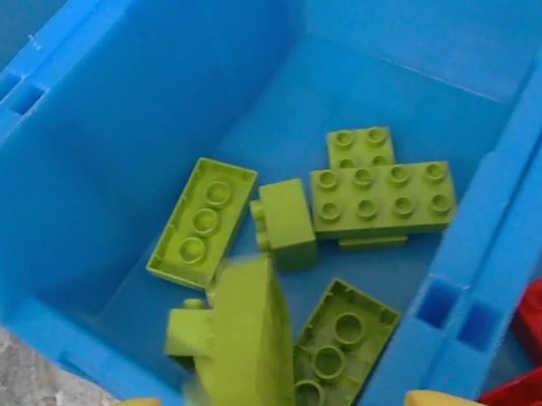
**Question:** How far does the lime green lego @ (x=249, y=362) lie from the point of view of this shot, in millimeters?
**Answer:** 147

**Question:** How far does the spot at (x=214, y=336) lie from the point of view of this shot, in millimeters?
**Answer:** 156

**Question:** How far does the spot at (x=129, y=374) lie from the point of view of this shot, in millimeters?
**Answer:** 183

**Question:** How far does the spot at (x=78, y=327) lie from the point of view of this shot, in millimeters?
**Answer:** 195

